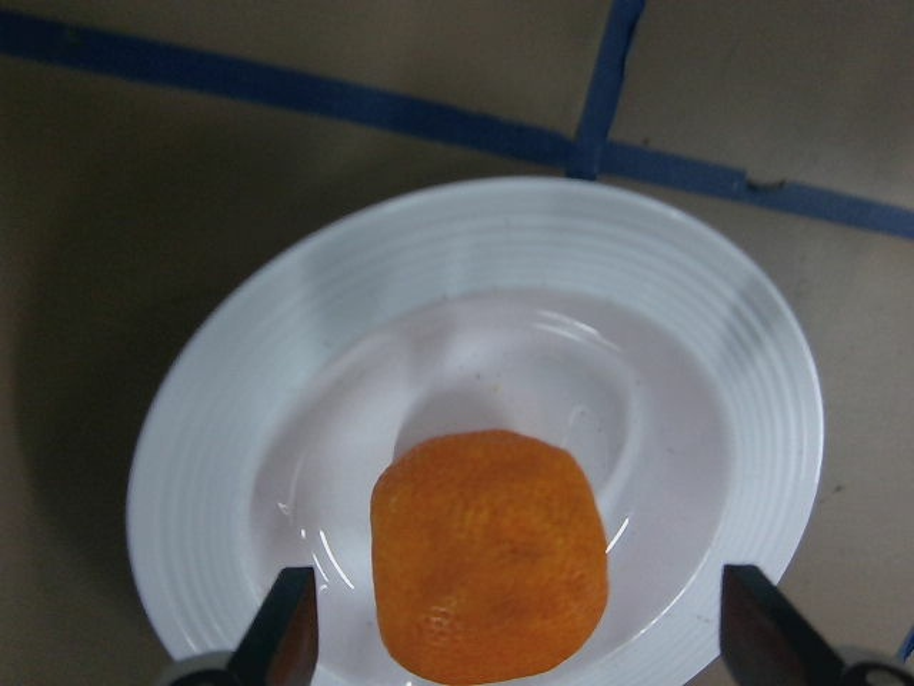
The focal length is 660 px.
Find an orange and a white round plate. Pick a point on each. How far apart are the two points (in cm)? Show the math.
Orange: at (490, 539), depth ≈ 17.5 cm
White round plate: at (576, 315), depth ≈ 19.7 cm
Gap across the image ≈ 6.6 cm
Depth gap = 19.7 - 17.5 = 2.2 cm
Distance = sqrt(gap across the image^2 + depth gap^2) = sqrt(6.6^2 + 2.2^2) = 7.0 cm
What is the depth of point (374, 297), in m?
0.175
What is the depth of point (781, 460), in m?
0.224
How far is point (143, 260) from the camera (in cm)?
18.9
